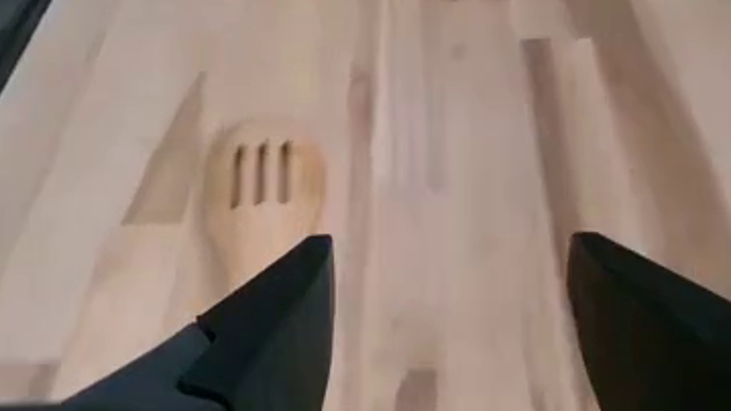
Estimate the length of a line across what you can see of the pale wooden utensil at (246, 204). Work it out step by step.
Actual size ≈ 6.1 cm
Endpoints: (204, 204), (322, 204)
Size in pixels = 322 − 204 = 118 px
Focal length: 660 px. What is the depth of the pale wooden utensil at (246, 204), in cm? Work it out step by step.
Depth = focal length × actual size / size in pixels = 660 × 6.1 / 118 = 34.1 cm
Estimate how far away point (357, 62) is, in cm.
40.2
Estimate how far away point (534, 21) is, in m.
0.42
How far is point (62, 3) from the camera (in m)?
0.45
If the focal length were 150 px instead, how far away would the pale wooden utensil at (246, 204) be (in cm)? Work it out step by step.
Depth = focal length × actual size / size in pixels = 150 × 6.1 / 118 = 7.8 cm
